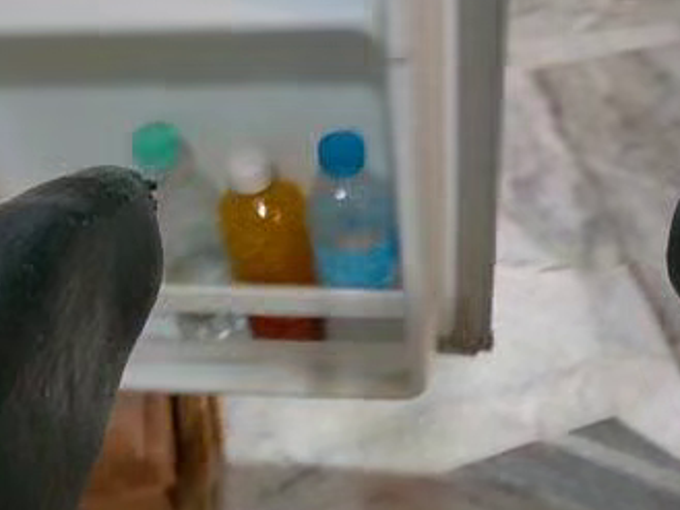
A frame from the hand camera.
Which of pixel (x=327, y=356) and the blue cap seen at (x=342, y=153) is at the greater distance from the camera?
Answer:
pixel (x=327, y=356)
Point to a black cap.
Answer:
black cap not visible
